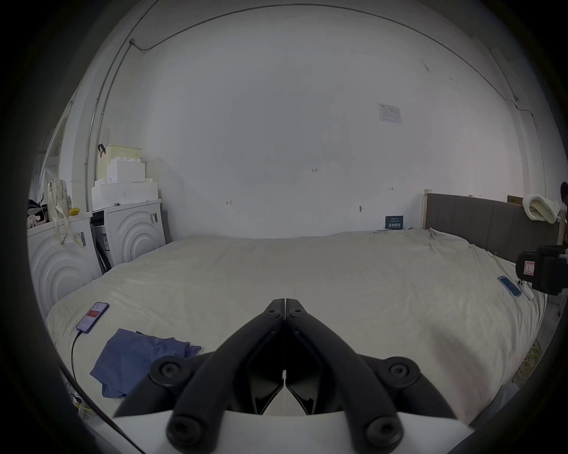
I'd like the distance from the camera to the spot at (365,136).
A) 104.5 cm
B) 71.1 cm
A)

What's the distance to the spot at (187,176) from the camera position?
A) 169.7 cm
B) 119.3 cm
B)

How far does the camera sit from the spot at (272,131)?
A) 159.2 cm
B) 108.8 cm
B)

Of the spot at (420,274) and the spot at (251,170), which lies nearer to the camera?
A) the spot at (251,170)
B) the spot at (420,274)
B)

